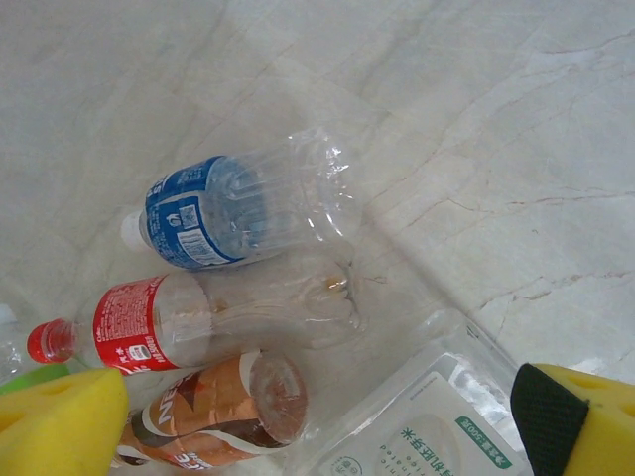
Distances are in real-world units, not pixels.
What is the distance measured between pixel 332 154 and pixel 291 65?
9.0cm

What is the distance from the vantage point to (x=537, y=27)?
22.0cm

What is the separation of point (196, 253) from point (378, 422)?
0.14 meters

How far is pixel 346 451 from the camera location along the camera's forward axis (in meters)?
0.21

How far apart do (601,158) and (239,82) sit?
0.23m

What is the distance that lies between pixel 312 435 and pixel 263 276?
0.388 ft

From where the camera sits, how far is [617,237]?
0.21 metres

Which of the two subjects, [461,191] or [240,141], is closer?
[461,191]

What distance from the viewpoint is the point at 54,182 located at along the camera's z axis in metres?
0.32

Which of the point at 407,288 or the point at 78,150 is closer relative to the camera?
the point at 407,288

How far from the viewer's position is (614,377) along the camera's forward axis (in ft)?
0.71

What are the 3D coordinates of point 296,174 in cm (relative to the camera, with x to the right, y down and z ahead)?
(-0.8, -3.2, 18.9)

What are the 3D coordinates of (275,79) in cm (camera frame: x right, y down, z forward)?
(-2.6, -10.9, 26.5)

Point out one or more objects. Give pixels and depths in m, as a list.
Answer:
- blue-label bottle (228, 213): 0.208 m
- table (466, 99): 0.231 m

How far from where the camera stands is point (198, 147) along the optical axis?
0.28 m

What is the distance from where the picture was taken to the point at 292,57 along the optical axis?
26.1 centimetres

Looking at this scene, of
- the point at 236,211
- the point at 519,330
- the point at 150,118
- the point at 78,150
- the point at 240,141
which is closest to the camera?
the point at 236,211

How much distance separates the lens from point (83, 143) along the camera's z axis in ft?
1.02
